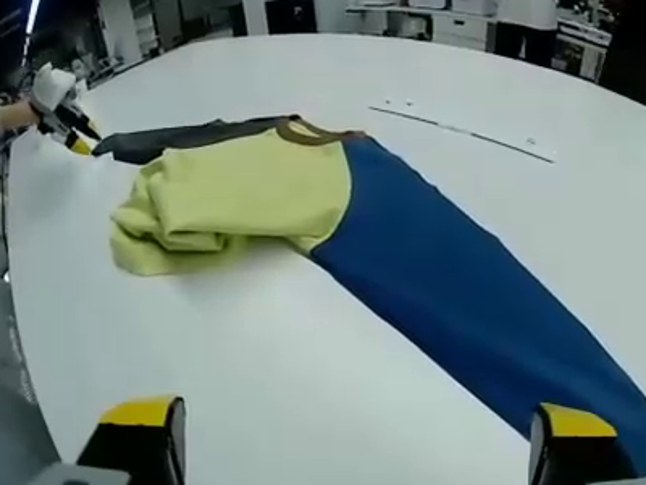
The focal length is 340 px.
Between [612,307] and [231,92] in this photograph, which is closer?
[612,307]

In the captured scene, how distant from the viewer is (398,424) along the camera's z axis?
6.83 inches

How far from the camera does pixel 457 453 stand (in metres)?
0.154

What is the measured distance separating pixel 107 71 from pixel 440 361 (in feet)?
19.326

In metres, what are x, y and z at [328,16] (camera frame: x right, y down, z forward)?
(0.009, -1.866, 2.376)

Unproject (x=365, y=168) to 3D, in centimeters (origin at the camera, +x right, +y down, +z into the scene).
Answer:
(4.5, -7.8, 35.2)

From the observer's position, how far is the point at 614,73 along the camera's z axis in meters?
1.097

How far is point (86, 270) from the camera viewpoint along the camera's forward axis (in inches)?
12.03

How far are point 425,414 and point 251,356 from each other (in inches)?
4.69

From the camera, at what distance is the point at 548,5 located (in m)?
1.201

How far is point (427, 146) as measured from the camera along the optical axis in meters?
0.399

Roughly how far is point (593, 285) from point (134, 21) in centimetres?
616.1

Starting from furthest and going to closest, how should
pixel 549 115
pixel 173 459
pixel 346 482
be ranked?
pixel 549 115
pixel 346 482
pixel 173 459

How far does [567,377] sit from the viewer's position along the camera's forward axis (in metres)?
0.166

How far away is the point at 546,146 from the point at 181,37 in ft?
18.255

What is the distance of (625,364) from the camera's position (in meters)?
0.161

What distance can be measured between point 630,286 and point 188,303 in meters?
0.382

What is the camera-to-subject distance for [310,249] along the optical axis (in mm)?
276

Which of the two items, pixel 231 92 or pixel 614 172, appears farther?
pixel 231 92

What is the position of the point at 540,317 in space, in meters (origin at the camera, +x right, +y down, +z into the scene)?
(0.155, 0.054, 0.204)

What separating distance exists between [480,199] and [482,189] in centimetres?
1.8

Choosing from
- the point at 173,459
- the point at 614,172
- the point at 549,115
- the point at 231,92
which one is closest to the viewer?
the point at 173,459

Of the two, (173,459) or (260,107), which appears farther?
(260,107)
